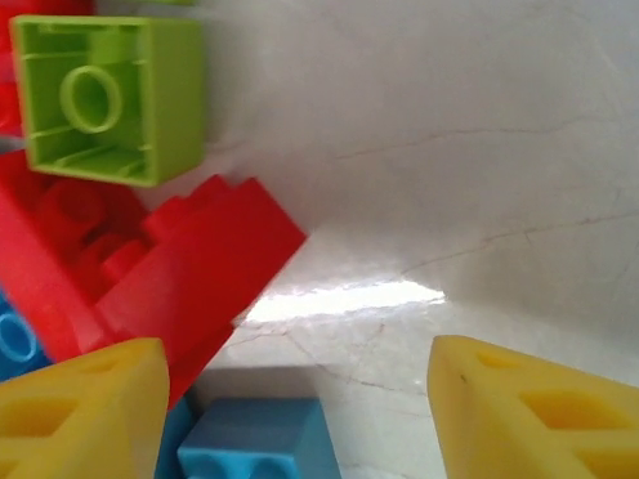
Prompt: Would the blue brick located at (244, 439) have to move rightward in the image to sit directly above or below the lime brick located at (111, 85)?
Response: no

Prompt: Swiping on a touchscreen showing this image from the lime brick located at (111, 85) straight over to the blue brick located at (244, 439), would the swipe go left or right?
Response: right

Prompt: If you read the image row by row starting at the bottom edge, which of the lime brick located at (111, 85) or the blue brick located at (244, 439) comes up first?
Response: the blue brick

